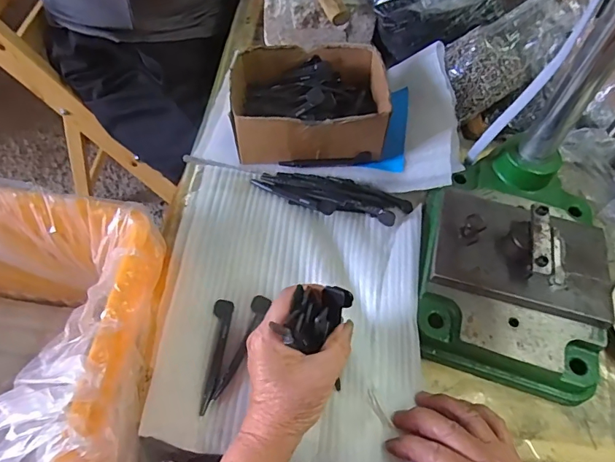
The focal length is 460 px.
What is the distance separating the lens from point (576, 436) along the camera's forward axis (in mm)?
367

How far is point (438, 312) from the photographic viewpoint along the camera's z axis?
0.393 m

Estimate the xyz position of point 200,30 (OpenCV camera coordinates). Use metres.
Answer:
(-0.167, -0.313, 0.711)

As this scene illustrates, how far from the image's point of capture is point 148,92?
0.688 meters

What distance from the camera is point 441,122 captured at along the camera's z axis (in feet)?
1.629

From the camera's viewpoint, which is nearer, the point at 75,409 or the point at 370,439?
the point at 75,409

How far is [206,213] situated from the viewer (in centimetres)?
45.9

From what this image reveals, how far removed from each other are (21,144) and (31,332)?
0.781 metres

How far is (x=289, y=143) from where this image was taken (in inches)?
18.70

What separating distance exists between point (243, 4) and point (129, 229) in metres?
0.438

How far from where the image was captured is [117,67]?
0.679 metres

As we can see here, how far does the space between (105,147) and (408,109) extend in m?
0.571

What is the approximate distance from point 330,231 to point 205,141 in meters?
0.180

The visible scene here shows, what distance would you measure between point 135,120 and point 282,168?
35.3 centimetres

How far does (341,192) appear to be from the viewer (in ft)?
1.552

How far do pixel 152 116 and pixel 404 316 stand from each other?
513 mm

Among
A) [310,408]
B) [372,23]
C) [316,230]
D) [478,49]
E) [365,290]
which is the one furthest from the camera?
[372,23]

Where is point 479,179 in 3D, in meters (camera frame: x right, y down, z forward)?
(0.180, -0.054, 0.479)

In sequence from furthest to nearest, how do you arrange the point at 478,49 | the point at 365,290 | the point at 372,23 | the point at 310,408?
the point at 372,23 → the point at 478,49 → the point at 365,290 → the point at 310,408

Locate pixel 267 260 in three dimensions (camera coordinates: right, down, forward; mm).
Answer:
(-39, 28, 437)

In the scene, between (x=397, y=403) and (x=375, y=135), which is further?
(x=375, y=135)

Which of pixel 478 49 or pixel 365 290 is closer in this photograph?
pixel 365 290

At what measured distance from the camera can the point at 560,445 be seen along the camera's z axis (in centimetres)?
36.1
